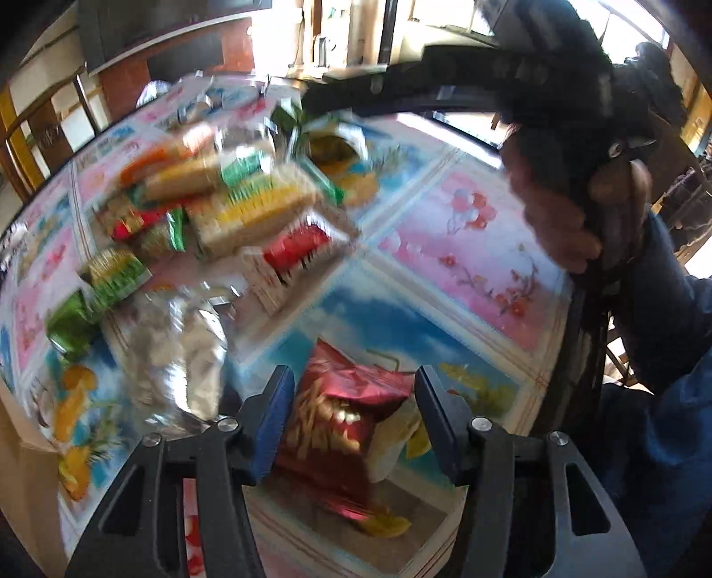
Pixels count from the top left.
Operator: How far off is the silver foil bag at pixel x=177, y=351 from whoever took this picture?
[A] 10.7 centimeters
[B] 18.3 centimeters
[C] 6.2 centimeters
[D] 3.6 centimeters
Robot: A
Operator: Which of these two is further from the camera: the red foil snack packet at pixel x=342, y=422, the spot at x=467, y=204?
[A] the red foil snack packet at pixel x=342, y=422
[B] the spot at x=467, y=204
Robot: B
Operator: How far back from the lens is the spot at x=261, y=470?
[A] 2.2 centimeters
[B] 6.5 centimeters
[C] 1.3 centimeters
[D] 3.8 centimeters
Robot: B
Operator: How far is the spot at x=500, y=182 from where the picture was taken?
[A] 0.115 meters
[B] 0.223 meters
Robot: B
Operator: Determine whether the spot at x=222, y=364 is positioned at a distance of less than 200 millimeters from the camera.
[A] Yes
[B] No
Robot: A
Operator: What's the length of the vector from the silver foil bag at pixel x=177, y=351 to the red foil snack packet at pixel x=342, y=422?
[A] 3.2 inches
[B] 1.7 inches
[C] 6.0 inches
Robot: A
